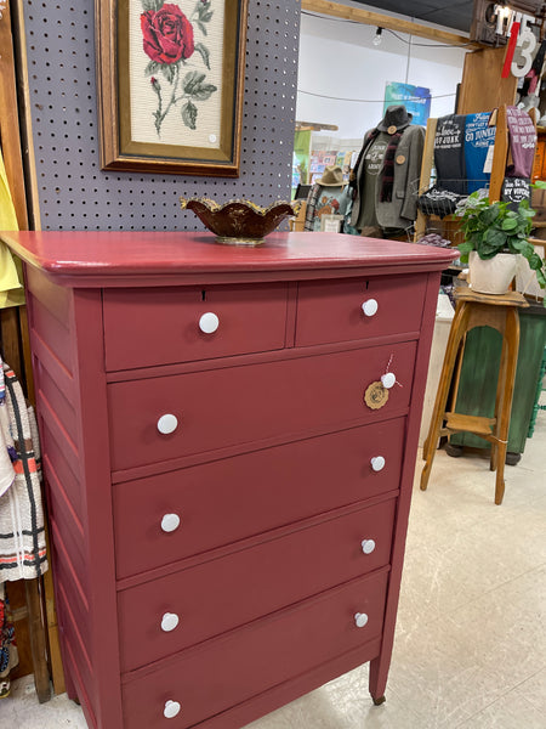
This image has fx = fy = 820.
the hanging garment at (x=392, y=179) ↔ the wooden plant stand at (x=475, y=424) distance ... 1.52 m
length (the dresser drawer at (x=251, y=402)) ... 0.66 m
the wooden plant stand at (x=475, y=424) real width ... 0.27 m
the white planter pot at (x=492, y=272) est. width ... 0.19 m
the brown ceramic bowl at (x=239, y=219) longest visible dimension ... 0.26 m
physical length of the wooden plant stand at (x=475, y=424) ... 0.79 m
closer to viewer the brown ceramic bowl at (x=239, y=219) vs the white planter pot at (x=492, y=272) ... the brown ceramic bowl
